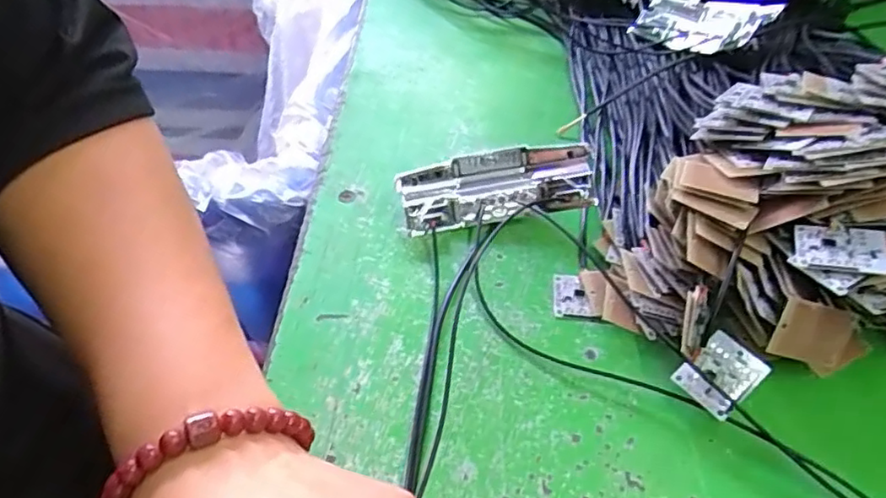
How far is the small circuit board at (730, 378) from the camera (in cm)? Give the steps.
Endpoints: (746, 348), (694, 401)
True span ~ 3.0 cm
Apparent span = sqrt((746 - 694)**2 + (401 - 348)**2) = 74 px
Focal length ~ 630 px
Depth = focal length * true span / apparent span = 630 * 3.0 / 74 = 25.5 cm
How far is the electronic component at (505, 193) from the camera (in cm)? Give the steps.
Endpoints: (401, 202), (591, 170)
True span ~ 10.0 cm
Apparent span = sqrt((591 - 401)**2 + (202 - 170)**2) = 193 px
Depth = focal length * true span / apparent span = 630 * 10.0 / 193 = 32.6 cm
